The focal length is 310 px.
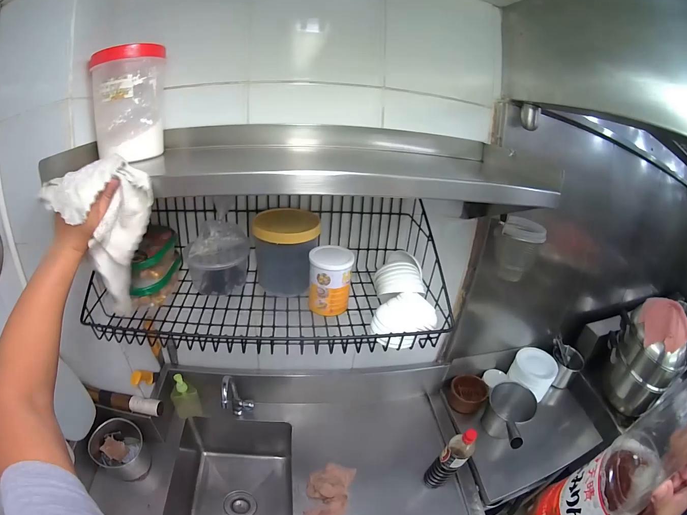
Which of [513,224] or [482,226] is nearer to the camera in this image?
[513,224]

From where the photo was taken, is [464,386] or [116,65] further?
[464,386]

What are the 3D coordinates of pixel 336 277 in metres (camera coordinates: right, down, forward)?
(-0.013, 0.038, 0.586)

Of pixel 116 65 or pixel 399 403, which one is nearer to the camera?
pixel 116 65

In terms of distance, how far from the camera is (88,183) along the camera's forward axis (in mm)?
297

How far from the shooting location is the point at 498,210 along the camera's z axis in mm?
782

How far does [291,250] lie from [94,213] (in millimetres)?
393

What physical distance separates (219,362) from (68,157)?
736mm

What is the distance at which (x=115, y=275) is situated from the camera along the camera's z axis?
367mm

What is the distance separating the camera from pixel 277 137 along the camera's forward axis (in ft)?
2.412

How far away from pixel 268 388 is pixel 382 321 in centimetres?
57.5

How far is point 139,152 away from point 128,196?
19.4 centimetres

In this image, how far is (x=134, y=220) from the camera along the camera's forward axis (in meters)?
0.355

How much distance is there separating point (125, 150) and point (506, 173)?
0.870m

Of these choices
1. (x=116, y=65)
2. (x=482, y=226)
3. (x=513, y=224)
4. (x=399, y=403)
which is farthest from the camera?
(x=399, y=403)

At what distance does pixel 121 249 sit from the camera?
349 mm

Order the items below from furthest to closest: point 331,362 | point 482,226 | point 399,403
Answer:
1. point 399,403
2. point 331,362
3. point 482,226

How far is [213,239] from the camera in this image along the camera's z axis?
609 millimetres

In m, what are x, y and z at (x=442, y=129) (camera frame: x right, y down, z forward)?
(0.247, -0.301, 0.685)

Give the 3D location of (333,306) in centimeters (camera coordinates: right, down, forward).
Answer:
(-1.8, 9.6, 61.3)

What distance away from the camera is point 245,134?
0.725 meters

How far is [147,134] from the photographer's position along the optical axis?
47.3cm

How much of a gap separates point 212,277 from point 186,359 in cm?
45.2
